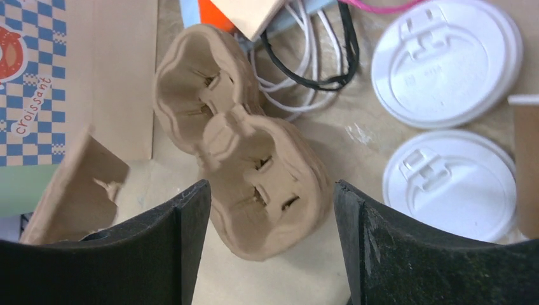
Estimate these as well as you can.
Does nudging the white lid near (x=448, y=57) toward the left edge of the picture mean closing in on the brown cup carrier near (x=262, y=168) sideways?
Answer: yes
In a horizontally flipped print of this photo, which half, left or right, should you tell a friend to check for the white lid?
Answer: left
